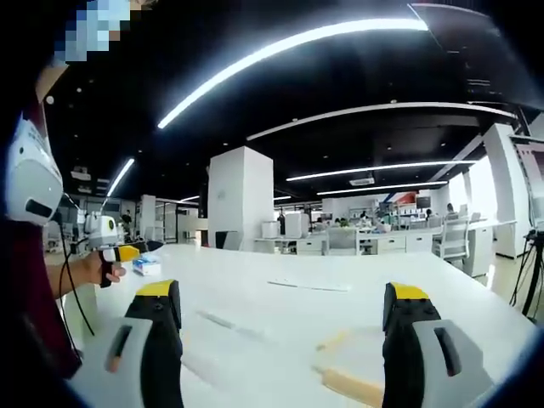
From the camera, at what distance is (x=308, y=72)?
190.6cm

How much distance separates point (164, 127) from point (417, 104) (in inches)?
173.52

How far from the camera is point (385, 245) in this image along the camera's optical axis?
212.8cm

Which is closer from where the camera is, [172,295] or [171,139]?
[172,295]

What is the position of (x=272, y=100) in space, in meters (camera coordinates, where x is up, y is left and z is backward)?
(1.674, 0.162, -2.469)

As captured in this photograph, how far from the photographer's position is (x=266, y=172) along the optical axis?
4124 mm

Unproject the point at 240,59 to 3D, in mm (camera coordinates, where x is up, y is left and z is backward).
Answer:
(1562, 442, -1390)

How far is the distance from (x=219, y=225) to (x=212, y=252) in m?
2.258

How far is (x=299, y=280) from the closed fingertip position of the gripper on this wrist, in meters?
0.578

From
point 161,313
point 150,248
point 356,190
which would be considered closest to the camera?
point 161,313

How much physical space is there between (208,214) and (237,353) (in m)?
3.885

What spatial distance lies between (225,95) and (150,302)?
114.72 inches

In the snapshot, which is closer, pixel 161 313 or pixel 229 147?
pixel 161 313

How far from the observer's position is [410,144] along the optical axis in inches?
132.69

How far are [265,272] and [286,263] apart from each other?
0.748 feet

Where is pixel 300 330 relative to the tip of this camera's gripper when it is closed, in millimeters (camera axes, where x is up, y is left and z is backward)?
(-195, -25, -175)

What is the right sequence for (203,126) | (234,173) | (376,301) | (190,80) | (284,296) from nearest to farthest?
(376,301) → (284,296) → (190,80) → (203,126) → (234,173)

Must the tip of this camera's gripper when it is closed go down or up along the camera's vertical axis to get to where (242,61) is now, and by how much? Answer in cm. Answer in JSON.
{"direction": "up", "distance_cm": 160.1}

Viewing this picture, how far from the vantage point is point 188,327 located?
28.0 cm

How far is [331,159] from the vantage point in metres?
4.594

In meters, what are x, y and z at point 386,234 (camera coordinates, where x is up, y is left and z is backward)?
(-0.423, -1.626, -2.472)

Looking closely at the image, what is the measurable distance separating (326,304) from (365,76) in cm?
274.4

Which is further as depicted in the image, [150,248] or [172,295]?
[150,248]

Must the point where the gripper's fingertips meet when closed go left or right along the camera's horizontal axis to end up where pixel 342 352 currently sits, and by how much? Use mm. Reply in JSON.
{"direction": "right", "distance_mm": 87}

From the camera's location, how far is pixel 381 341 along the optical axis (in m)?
0.215

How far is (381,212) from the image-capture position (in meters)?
5.333

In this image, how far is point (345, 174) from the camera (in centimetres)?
524.4
